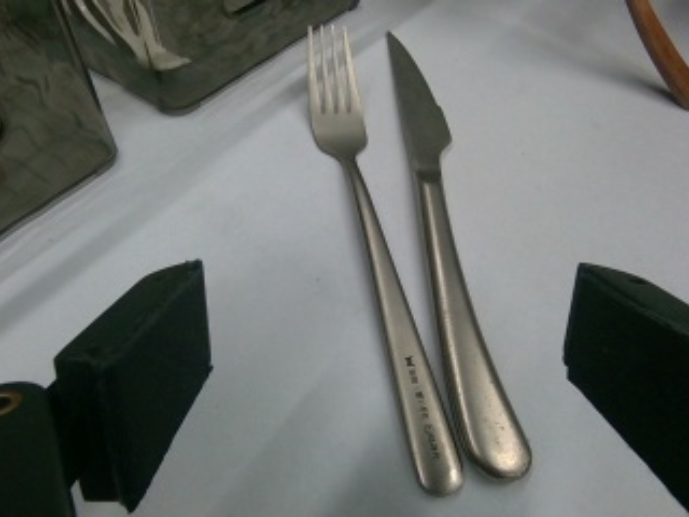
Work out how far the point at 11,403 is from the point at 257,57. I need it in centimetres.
Around 20.3 centimetres, point to point.
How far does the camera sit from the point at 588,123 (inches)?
Looks like 9.0 inches.
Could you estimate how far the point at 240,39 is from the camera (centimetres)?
Approximately 21.1 centimetres.
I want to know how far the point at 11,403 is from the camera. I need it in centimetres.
Roughly 6.1 centimetres.
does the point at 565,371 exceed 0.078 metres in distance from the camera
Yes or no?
yes
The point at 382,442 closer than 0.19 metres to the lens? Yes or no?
yes
